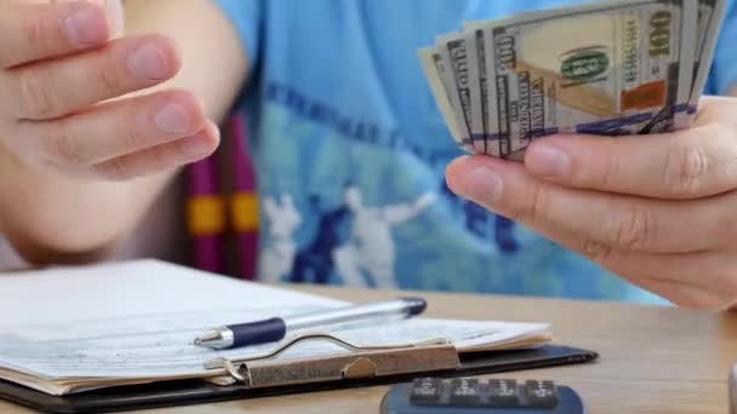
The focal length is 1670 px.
### Please report the distance between the lens and the pen at 303,322.
Roughly 878 mm.

### Please verify whether the lens is less than 540 mm from the metal clip of clipboard at 338,363.
No.

### the hundred dollar bill at 483,91 further than 400 mm from cam
Yes.

### For the point at 53,111 and the point at 636,177, whose distance to the camera is larger?
The point at 53,111.

### i need the depth for the point at 27,32
Roughly 894 mm.

### What depth does the camera see the point at 724,233 at?
Roughly 848 mm.

### Q: distance between the hundred dollar bill at 483,91 and the point at 724,233?
Roughly 149 mm.

